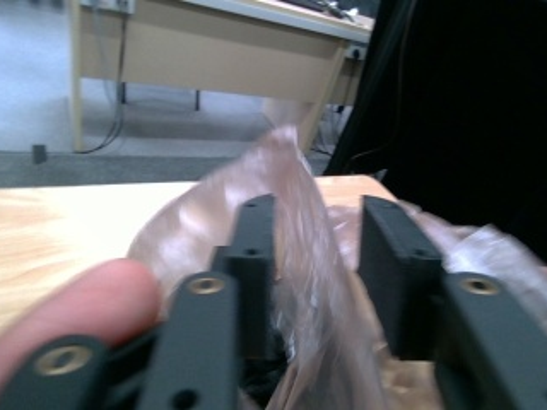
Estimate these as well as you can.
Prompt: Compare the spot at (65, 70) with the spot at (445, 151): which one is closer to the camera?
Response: the spot at (445, 151)

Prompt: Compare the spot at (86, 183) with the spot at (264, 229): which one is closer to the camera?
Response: the spot at (264, 229)

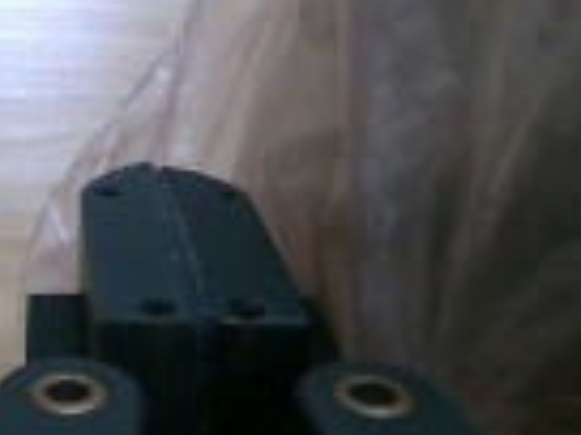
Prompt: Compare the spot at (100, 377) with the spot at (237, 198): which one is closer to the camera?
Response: the spot at (100, 377)

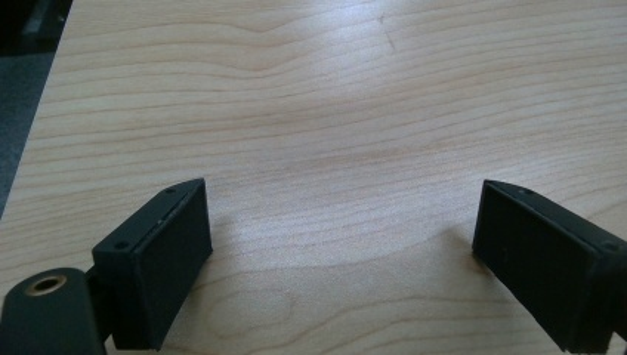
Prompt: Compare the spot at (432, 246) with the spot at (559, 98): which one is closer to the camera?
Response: the spot at (432, 246)

